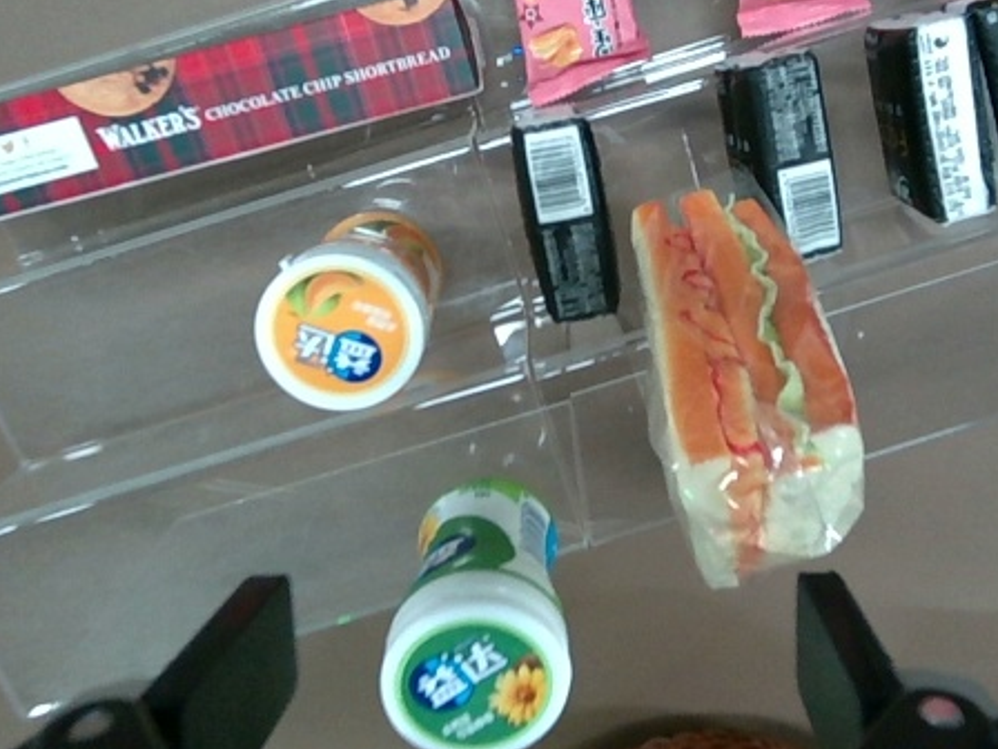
In the pointing direction, the distance still to close between the jaws and the green-lidded cup at column 477, row 652 is 8 cm.
To line the gripper up with the orange-lidded cup at column 346, row 326, it needs to move 8 cm to the left.
The small black cartons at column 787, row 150 are positioned to the gripper's right.
In this image, the green-lidded cup at column 477, row 652 sits on the gripper's left.
Projected onto the approach axis, the distance from the fingertips to the sandwich comes to 8 cm.
Only counting the approach direction, the small black cartons are forward of the fingertip plane by 16 cm.
